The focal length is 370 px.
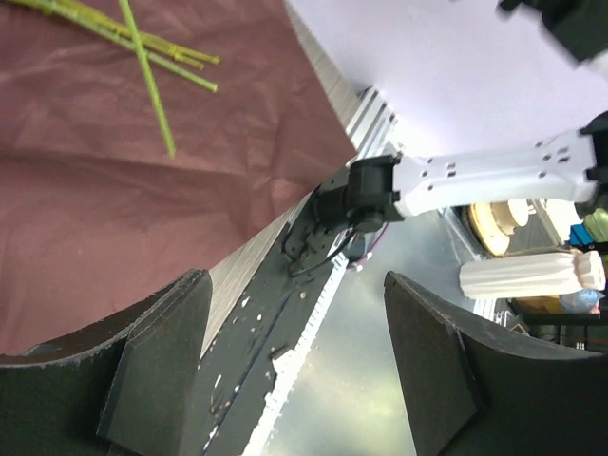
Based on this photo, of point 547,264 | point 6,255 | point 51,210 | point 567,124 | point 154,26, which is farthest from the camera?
point 547,264

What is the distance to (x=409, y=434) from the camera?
616 millimetres

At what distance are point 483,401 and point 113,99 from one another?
441 mm

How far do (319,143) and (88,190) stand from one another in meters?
0.349

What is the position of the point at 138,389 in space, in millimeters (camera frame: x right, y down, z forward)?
(-37, 36, 83)

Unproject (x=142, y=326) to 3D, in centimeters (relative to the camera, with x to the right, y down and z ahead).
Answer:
(-3.8, 2.3, 8.7)

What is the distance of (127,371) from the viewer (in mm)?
78

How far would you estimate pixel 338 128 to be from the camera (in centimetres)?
63.9

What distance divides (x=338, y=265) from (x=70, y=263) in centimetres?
35.9

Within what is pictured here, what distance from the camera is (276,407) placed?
0.462 metres

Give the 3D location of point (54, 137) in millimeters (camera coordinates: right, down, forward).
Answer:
(-240, -89, 353)

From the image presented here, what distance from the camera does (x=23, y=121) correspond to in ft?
1.111

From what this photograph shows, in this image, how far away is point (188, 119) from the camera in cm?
45.2

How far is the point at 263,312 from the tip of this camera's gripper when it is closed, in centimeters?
34.1

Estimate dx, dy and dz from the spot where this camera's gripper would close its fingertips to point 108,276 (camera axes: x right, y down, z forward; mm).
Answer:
(-189, 28, 214)

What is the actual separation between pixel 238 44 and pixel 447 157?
1.079 ft

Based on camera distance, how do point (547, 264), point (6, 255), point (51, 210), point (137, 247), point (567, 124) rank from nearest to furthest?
point (6, 255), point (51, 210), point (137, 247), point (567, 124), point (547, 264)

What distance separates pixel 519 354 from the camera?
61 mm

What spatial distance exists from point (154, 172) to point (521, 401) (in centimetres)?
41.7

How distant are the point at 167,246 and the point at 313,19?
506 millimetres

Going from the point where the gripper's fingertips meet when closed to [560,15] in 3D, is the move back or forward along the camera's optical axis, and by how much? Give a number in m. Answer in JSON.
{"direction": "forward", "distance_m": 0.044}

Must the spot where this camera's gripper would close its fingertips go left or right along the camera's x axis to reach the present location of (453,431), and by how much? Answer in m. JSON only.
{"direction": "right", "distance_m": 0.036}

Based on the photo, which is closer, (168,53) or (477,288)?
(168,53)

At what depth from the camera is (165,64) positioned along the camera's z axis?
44.0 centimetres

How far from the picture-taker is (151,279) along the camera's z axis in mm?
390

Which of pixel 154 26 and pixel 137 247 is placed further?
pixel 154 26

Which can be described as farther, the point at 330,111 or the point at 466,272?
the point at 466,272
